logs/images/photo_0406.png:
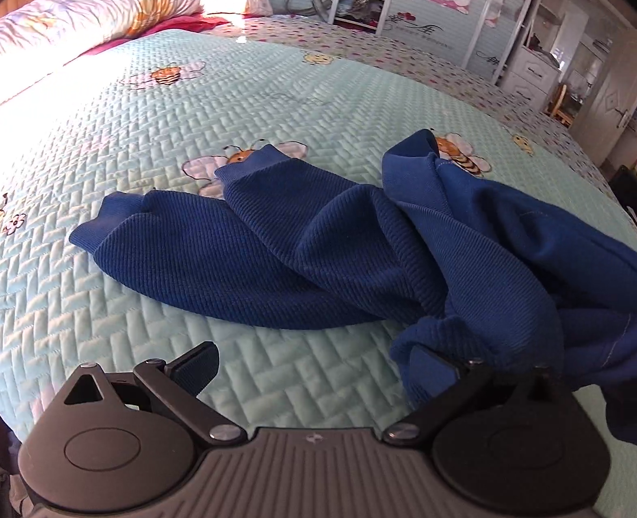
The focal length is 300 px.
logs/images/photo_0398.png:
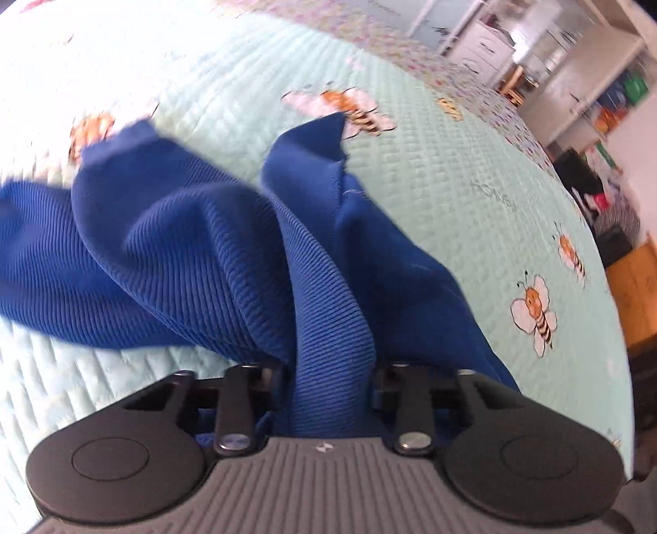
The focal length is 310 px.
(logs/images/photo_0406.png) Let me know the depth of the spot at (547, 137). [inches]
roughly 31.7 inches
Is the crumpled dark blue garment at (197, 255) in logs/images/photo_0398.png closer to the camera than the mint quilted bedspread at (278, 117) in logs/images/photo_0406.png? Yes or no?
yes
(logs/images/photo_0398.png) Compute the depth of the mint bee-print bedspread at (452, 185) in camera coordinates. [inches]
roughly 15.3 inches
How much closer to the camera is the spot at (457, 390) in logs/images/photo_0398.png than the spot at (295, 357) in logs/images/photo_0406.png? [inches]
4.5 inches
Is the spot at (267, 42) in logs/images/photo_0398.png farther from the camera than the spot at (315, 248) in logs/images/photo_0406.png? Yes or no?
yes
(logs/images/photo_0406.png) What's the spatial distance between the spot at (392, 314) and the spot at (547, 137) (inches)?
roughly 43.6 inches
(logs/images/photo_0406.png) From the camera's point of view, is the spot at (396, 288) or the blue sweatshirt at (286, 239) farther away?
the blue sweatshirt at (286, 239)
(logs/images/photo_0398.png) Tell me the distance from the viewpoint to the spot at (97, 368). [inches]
roughly 5.4 inches
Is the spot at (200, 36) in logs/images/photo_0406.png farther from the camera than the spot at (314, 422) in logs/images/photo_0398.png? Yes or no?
yes
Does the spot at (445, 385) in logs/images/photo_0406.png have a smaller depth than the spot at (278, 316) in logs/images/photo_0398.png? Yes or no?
yes
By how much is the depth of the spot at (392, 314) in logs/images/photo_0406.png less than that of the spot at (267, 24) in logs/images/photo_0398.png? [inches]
11.3 inches
